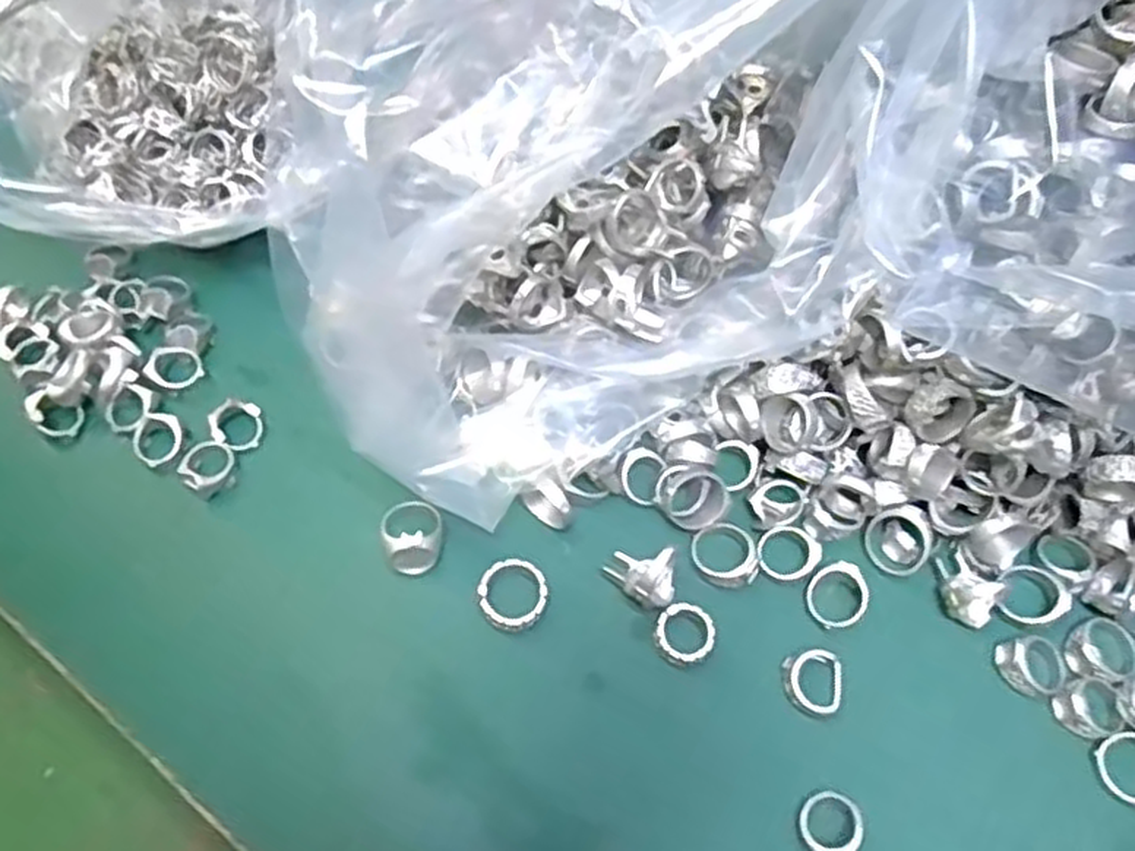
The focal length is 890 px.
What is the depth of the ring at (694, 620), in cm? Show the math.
Edges: (653, 633), (717, 633)
True size ≈ 2.5 cm
Size in the image = 717 - 653 = 64 px
Depth = focal length * true size / size in the image = 890 * 2.5 / 64 = 34.8 cm
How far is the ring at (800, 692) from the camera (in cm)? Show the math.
Edges: (812, 648), (812, 716)
True size ≈ 2.6 cm
Size in the image = 716 - 648 = 68 px
Depth = focal length * true size / size in the image = 890 * 2.6 / 68 = 34.0 cm
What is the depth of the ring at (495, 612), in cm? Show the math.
Edges: (512, 557), (512, 632)
True size ≈ 2.9 cm
Size in the image = 632 - 557 = 75 px
Depth = focal length * true size / size in the image = 890 * 2.9 / 75 = 34.4 cm
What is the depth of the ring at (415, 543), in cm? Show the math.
Edges: (412, 500), (411, 577)
True size ≈ 3.1 cm
Size in the image = sqrt((412 - 411)^2 + (577 - 500)^2) = 77 px
Depth = focal length * true size / size in the image = 890 * 3.1 / 77 = 35.8 cm
